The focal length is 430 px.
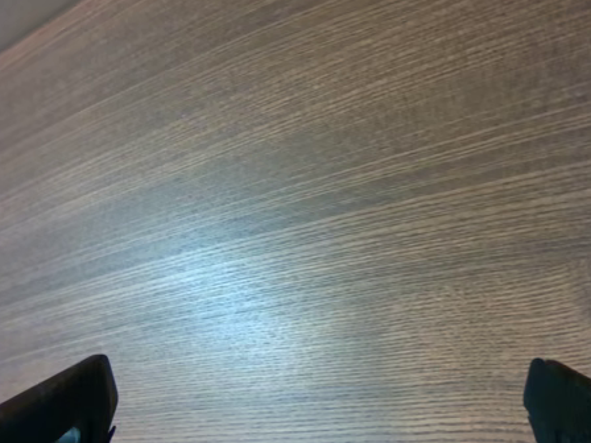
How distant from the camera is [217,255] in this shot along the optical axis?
277 mm

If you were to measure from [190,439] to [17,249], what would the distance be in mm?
223

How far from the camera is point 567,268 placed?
0.185 meters

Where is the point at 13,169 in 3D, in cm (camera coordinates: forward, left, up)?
(38.6, 24.1, 4.5)

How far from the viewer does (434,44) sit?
22.3cm

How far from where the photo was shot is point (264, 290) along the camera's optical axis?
10.18 inches

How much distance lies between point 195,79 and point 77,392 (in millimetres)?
252

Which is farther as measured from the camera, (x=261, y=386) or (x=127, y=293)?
(x=127, y=293)

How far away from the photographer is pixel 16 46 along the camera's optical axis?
0.400 metres

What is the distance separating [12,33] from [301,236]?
1.120 ft

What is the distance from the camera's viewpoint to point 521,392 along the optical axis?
0.190 metres

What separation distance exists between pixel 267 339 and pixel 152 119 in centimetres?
17.7

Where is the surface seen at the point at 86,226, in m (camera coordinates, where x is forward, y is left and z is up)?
(0.336, 0.157, -0.003)

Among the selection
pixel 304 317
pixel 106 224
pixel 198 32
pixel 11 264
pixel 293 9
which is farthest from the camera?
pixel 11 264

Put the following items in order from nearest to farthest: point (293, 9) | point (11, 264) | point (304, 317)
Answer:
point (304, 317), point (293, 9), point (11, 264)

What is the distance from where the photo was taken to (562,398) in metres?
0.078

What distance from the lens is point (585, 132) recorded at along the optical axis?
18.7 centimetres

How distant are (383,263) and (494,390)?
0.266ft

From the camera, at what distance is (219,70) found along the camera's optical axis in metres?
0.290

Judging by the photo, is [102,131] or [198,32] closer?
[198,32]

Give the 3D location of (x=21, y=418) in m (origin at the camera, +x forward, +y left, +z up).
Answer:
(0.069, 0.042, -0.031)

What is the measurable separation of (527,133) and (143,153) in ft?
0.820

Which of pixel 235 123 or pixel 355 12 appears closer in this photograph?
pixel 355 12
